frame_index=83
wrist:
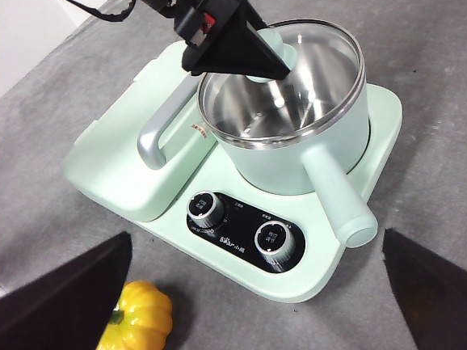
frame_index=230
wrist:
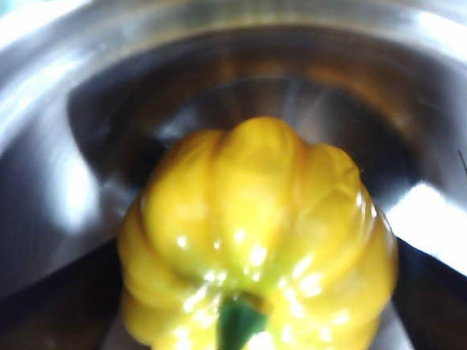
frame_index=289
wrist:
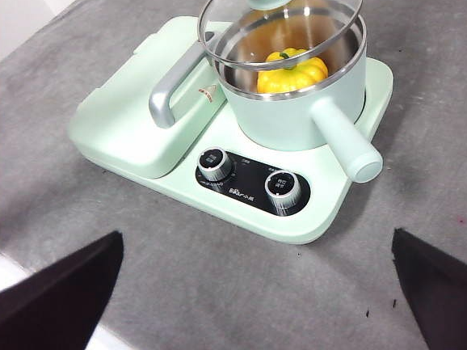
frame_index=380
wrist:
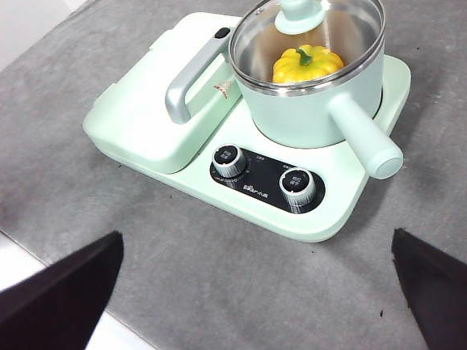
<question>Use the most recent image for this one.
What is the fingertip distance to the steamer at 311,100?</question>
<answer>22.6cm</answer>
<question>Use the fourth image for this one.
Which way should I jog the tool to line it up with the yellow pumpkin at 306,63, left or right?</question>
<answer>right</answer>
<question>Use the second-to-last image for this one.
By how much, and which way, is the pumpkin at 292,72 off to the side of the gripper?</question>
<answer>right 3.8cm</answer>
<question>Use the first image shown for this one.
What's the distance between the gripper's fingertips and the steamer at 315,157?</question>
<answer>18.3cm</answer>
